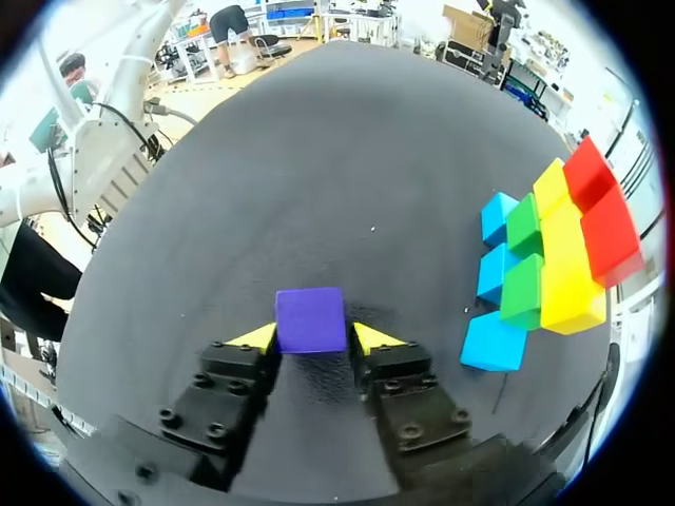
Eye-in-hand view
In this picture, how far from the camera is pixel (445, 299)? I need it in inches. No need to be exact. 5 in
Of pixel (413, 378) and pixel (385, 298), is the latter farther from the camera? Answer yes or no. yes
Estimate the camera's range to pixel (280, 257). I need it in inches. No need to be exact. 5 in
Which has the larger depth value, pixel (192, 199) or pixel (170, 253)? pixel (192, 199)
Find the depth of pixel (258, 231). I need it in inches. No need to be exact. 6 in
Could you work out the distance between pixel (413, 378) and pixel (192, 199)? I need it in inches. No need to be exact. 8 in
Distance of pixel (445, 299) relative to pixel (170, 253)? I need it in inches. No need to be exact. 8 in
